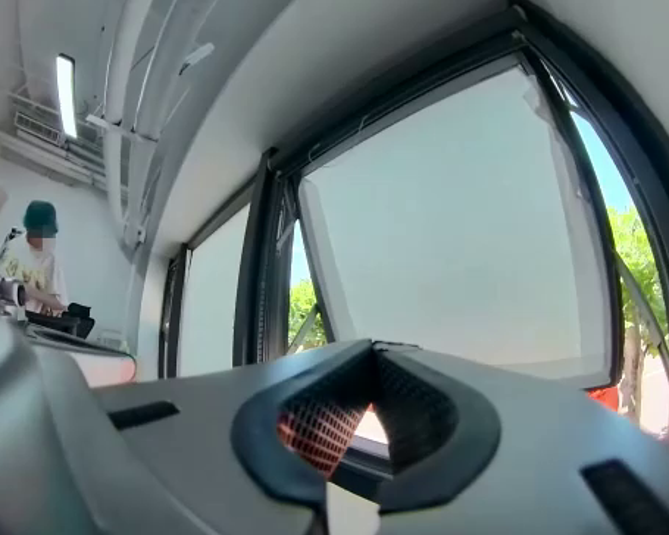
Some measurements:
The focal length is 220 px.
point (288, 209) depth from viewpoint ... 0.755 meters
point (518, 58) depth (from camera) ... 0.243 meters
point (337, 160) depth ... 0.673 meters
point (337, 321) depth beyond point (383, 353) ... 0.674 meters
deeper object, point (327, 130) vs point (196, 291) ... Point (196, 291)
